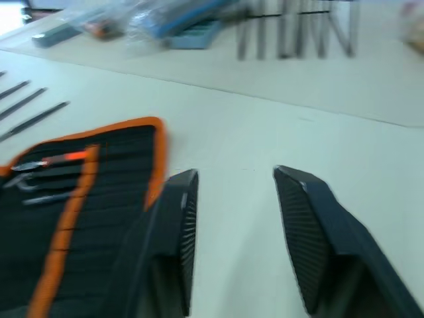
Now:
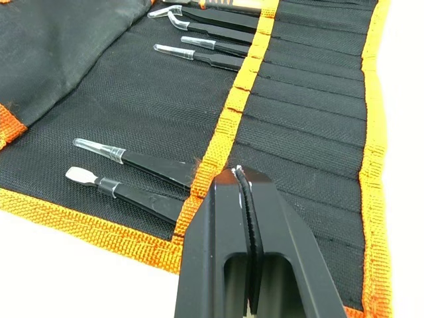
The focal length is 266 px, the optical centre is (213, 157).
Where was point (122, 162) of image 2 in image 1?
out of view
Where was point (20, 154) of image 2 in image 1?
out of view
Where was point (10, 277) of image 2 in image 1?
out of view
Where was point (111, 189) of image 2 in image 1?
out of view
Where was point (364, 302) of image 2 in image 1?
out of view
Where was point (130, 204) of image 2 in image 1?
out of view
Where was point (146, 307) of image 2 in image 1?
out of view
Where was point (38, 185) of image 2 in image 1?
out of view
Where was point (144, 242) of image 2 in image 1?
out of view
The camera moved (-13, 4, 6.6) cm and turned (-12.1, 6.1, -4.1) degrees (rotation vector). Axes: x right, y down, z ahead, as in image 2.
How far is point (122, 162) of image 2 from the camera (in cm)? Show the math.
In image 1: out of view, so can't triangulate
Depth: about 10.1 cm
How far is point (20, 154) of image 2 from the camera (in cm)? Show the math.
In image 1: out of view, so can't triangulate
Depth: about 10.2 cm
